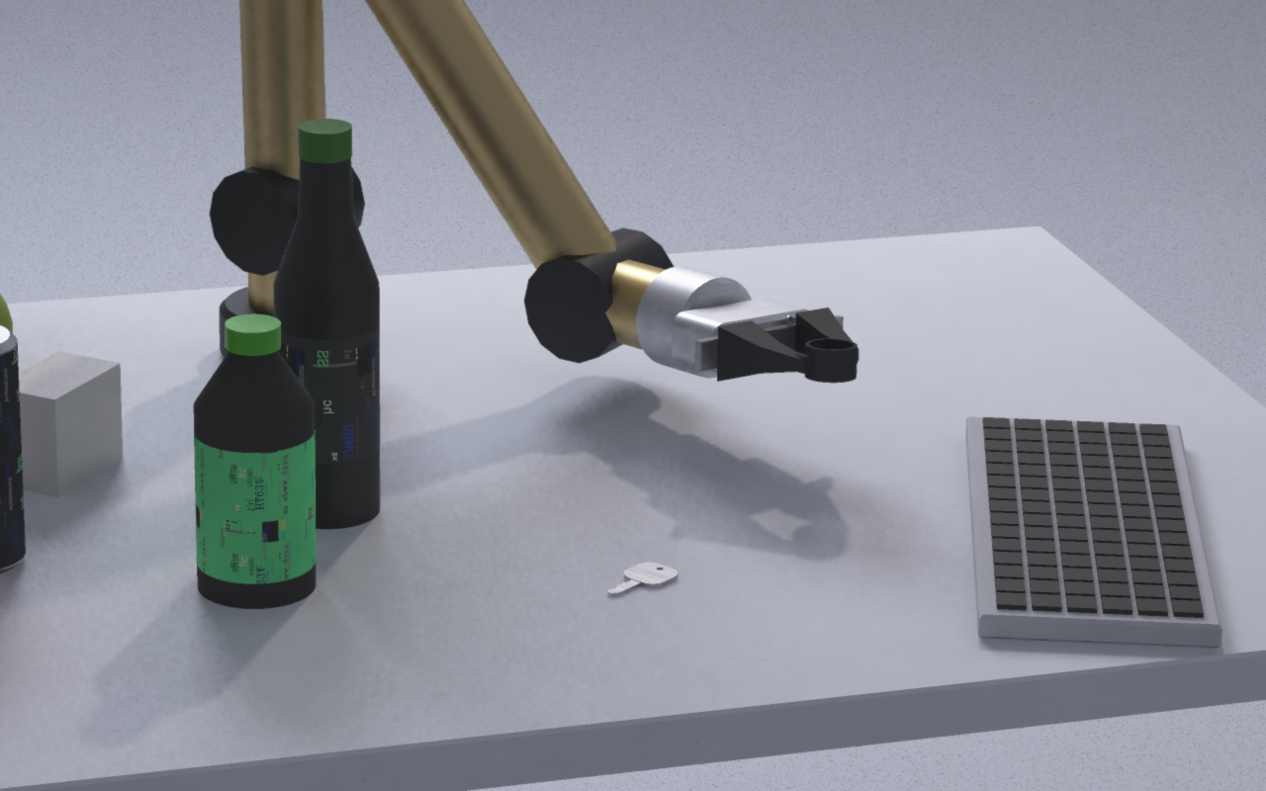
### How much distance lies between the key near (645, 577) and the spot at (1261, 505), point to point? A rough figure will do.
39cm

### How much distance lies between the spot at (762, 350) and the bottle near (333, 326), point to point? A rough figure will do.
26cm

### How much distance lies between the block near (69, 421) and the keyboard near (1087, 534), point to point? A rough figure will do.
59cm

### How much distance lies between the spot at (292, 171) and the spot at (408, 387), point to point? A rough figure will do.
15cm

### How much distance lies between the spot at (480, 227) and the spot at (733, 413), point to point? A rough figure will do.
248cm

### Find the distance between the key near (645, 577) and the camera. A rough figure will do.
213cm

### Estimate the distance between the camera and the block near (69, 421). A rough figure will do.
222cm

